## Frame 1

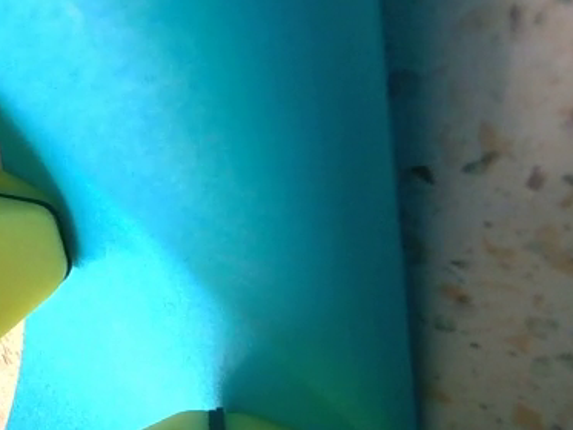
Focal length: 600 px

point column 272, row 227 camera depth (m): 0.07
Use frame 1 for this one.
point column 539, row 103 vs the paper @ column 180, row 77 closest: point column 539, row 103
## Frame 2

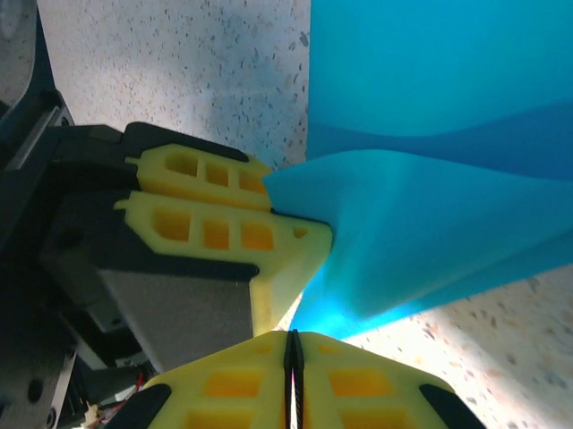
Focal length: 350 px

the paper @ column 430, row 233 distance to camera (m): 0.09
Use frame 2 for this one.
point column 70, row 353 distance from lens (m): 0.10
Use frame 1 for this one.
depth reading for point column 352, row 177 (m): 0.06
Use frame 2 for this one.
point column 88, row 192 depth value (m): 0.09
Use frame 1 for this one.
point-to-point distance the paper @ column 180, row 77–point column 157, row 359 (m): 0.05
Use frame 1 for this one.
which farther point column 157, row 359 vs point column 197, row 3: point column 157, row 359
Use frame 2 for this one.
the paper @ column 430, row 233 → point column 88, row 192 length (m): 0.09
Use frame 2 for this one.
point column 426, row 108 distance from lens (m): 0.08
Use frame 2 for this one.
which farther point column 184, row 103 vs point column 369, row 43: point column 184, row 103
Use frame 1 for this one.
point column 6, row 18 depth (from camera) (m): 0.09
